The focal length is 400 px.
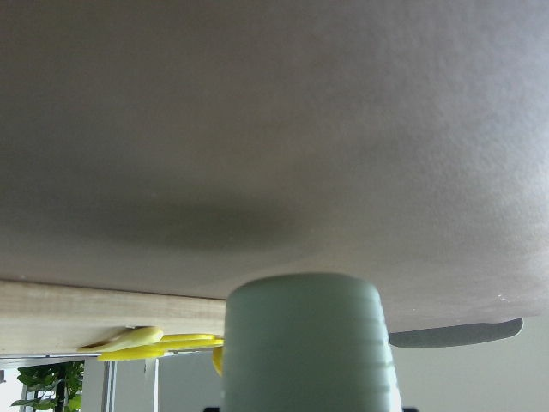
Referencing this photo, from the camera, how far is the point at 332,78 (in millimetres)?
69

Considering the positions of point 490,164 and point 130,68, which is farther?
point 490,164

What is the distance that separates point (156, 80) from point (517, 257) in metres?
0.227

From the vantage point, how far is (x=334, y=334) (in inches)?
4.50

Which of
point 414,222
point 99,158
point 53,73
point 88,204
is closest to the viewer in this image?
point 53,73

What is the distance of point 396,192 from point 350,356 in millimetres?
50

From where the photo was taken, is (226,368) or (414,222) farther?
(414,222)

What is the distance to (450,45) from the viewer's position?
6.4 centimetres

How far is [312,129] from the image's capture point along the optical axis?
84 millimetres

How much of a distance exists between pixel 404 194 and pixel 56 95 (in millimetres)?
95

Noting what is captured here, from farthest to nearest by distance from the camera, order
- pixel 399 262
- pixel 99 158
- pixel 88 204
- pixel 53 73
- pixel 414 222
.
1. pixel 399 262
2. pixel 414 222
3. pixel 88 204
4. pixel 99 158
5. pixel 53 73

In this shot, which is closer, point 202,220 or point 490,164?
point 490,164

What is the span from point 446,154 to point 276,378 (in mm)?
76

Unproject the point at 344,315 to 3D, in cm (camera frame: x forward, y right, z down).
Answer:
(11.9, 2.1, 3.3)

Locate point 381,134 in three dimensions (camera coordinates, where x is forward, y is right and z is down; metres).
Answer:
(0.088, 0.023, -0.016)

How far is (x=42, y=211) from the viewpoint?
4.46 inches

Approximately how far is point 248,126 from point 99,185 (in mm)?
45

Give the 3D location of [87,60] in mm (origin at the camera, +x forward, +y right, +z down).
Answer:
(61, -29, -22)

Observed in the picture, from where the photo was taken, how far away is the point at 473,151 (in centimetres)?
9.8

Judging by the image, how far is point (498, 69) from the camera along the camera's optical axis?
70mm

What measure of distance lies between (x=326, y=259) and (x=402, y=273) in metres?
0.071

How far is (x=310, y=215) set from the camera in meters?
0.133

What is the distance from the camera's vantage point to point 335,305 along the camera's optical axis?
120 mm
